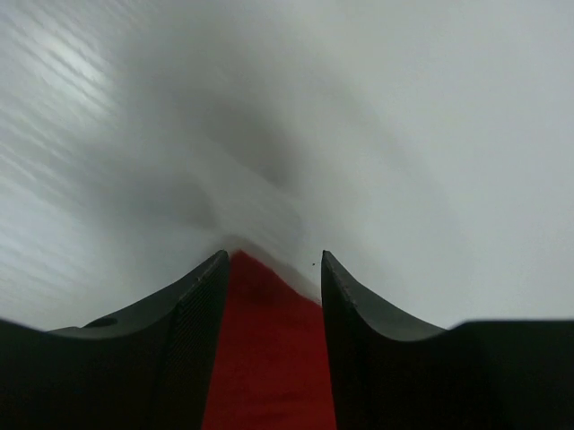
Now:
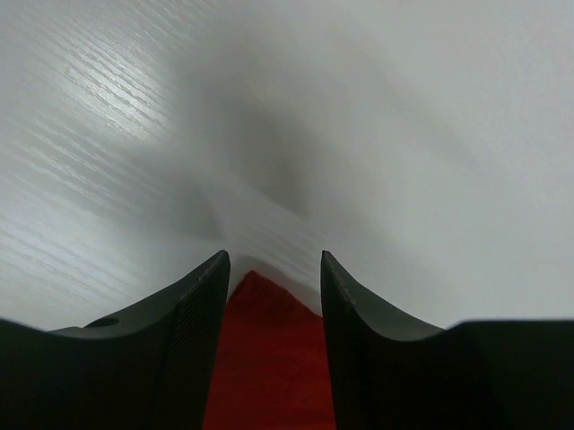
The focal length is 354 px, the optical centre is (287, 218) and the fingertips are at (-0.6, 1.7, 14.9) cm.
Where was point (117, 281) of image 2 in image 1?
[98, 271]
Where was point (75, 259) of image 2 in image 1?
[52, 248]
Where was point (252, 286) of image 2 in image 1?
[240, 265]
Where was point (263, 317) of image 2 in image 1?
[249, 297]
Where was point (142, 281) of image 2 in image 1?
[127, 273]
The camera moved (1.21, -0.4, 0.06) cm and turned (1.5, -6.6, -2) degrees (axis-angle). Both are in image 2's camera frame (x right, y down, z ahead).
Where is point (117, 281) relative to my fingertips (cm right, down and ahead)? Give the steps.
In image 1: (98, 271)
Lens distortion: small
Corrected for the turn = (98, 271) rotated by (-1.5, 6.6, 2) degrees = (145, 272)
Shift in x = 145 - 117 = 28 px
Pixels from centre = 145 - 287 = -142 px
Depth = (focal length * move right - pixels from centre * move ahead) / shift = (354 * 1.21 - (-142) * 0.06) / 28 = (428.34 - (-8.52)) / 28 = 436.86 / 28 = 15.6 cm
Right of the camera = (x - centre x) * depth / focal length = (117 - 287) * 15.6 / 354 = -7.5 cm
Down from the camera = (y - centre y) * depth / focal length = (281 - 218) * 15.6 / 354 = 2.8 cm
Offset = (right, down, depth) - fingertips = (-7.5, 2.8, 15.6) - (-0.6, 1.7, 14.9) = (-6.9, 1.1, 0.7) cm
Between the fingers? no
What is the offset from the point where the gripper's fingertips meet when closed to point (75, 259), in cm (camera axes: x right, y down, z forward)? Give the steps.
In image 1: (52, 248)
Lens distortion: small
Corrected for the turn = (52, 248) rotated by (-1.5, 6.6, 2) degrees = (105, 248)
Shift in x = 105 - 75 = 30 px
Pixels from centre = 105 - 287 = -182 px
Depth = (focal length * move right - pixels from centre * move ahead) / shift = (354 * 1.21 - (-182) * 0.06) / 30 = (428.34 - (-10.92)) / 30 = 439.26 / 30 = 14.6 cm
Right of the camera = (x - centre x) * depth / focal length = (75 - 287) * 14.6 / 354 = -8.7 cm
Down from the camera = (y - centre y) * depth / focal length = (259 - 218) * 14.6 / 354 = 1.7 cm
Offset = (right, down, depth) - fingertips = (-8.7, 1.7, 14.6) - (-0.6, 1.7, 14.9) = (-8.1, 0.0, -0.3) cm
Between the fingers? no
